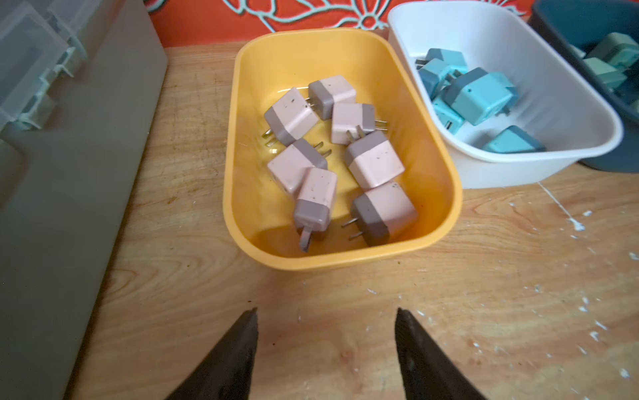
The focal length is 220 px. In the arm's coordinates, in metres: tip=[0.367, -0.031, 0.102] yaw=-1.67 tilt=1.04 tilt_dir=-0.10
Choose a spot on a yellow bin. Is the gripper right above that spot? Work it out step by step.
Yellow bin: pixel (285, 60)
Where the gripper would land: (323, 332)
Offset right in the picture ≈ -0.045 m
Offset up in the picture ≈ 0.260 m
Picture right, in the arm's axes = (cos(yaw), sin(yaw)) = (cos(-1.67), sin(-1.67)) = (-0.099, -0.995)
Picture up, in the arm's axes = (-sin(yaw), cos(yaw)) = (0.995, -0.099)
Move = offset right × picture right + offset up × picture up = -0.045 × (-0.099, -0.995) + 0.260 × (0.995, -0.099) = (0.263, 0.019) m
Goal = tip + move = (0.367, -0.031) + (0.263, 0.019) = (0.630, -0.012) m
Distance to move = √(0.263² + 0.019²) = 0.264 m
Lined up (within 0.02 m)? 0.264 ≥ 0.02, so no
